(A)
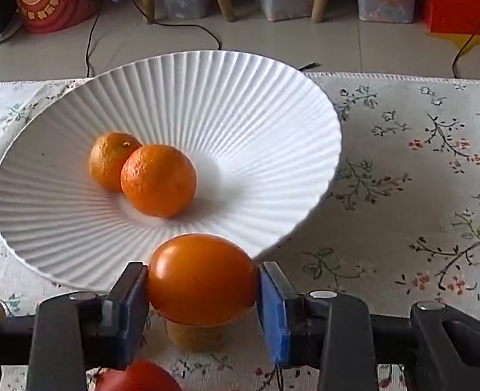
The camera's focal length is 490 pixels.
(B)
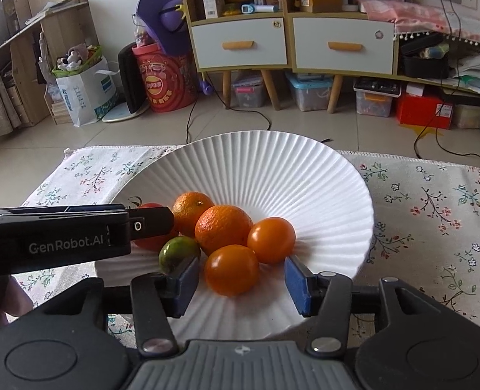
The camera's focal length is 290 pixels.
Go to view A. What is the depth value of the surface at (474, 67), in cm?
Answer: The estimated depth of the surface at (474, 67) from the camera is 95.1 centimeters.
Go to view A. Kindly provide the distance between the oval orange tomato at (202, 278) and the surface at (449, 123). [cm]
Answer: As the crow flies, the oval orange tomato at (202, 278) to the surface at (449, 123) is 27.1 centimeters.
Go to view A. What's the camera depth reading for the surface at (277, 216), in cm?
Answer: The depth at the surface at (277, 216) is 23.7 centimeters.
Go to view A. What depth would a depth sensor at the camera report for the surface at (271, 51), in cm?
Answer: The surface at (271, 51) sits 106.7 centimeters from the camera.
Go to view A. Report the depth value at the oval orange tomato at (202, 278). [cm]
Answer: The oval orange tomato at (202, 278) sits 12.9 centimeters from the camera.
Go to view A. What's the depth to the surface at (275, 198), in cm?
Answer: Looking through the camera, the surface at (275, 198) is about 25.4 centimeters away.
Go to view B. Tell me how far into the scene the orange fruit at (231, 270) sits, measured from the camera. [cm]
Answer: In camera coordinates, the orange fruit at (231, 270) has a depth of 15.9 centimeters.
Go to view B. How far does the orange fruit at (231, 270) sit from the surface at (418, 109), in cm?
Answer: The surface at (418, 109) and the orange fruit at (231, 270) sit about 104.7 centimeters from each other.
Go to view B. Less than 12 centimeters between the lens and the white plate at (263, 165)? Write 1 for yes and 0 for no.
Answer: 0
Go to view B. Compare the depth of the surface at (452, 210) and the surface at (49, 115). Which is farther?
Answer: Depth comparison of the surface at (452, 210) and the surface at (49, 115): the farther is the surface at (49, 115).
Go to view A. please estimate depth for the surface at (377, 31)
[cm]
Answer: In camera coordinates, the surface at (377, 31) has a depth of 108.8 centimeters.
